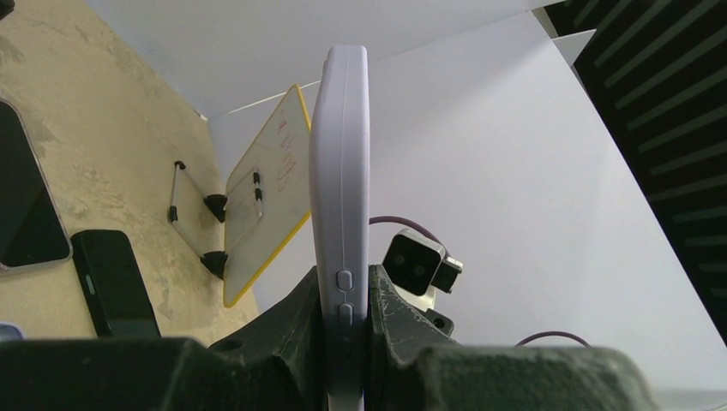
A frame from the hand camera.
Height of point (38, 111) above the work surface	0.0 cm.
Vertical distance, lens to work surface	25.9 cm.
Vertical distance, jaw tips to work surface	25.1 cm.
